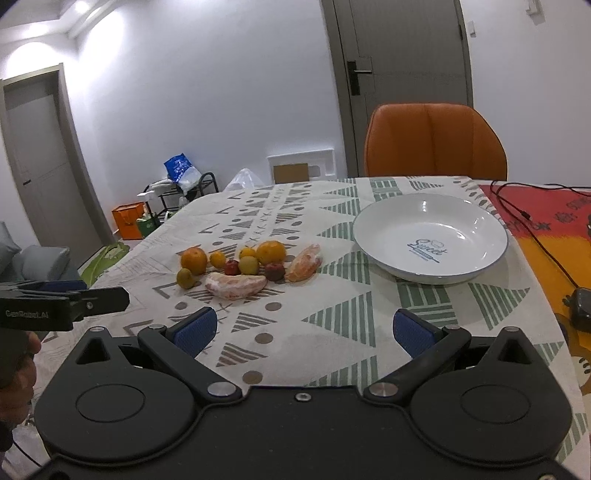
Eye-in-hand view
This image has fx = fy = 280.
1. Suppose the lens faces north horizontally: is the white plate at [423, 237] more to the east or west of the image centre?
east
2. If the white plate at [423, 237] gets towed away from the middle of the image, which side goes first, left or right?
right
